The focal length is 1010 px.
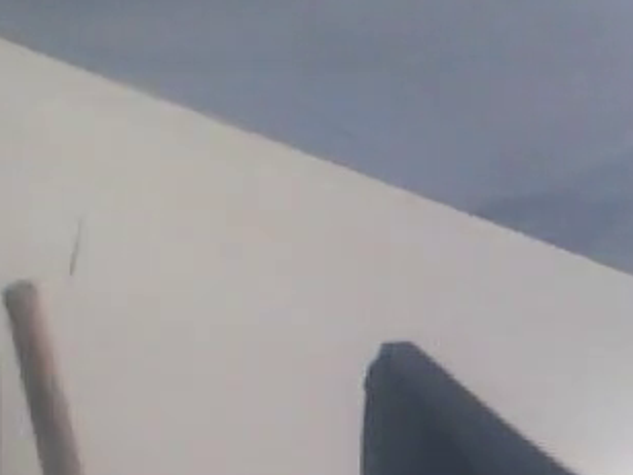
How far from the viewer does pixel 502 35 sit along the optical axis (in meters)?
0.43

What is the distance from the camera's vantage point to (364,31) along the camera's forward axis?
16.38 inches

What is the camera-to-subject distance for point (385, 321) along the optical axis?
1.407 feet

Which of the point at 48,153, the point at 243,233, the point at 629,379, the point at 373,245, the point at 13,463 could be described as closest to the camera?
the point at 13,463

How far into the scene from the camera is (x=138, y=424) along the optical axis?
1.050ft

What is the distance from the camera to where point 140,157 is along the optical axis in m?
0.36

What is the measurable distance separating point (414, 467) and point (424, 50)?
1.129ft

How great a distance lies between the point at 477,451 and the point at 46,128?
0.881 feet

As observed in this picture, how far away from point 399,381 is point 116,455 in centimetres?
21.8

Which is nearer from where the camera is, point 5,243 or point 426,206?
point 5,243

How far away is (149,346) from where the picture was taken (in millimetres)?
333

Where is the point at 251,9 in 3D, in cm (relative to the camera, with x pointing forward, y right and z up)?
(39.5, -2.5, 9.0)

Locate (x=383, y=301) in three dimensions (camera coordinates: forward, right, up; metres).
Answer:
(0.433, 0.027, -0.026)

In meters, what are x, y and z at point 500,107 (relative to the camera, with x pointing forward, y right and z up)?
(0.468, 0.082, 0.059)

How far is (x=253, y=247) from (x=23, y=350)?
11.4cm

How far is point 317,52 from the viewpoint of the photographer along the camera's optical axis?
0.42 m

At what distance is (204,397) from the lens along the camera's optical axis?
343mm

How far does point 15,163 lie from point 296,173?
0.14 m

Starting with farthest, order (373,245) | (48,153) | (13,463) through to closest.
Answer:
1. (373,245)
2. (48,153)
3. (13,463)

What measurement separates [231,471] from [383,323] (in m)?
0.11

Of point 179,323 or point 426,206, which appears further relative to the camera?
point 426,206

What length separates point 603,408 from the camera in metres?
0.53

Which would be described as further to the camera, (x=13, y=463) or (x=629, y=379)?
(x=629, y=379)
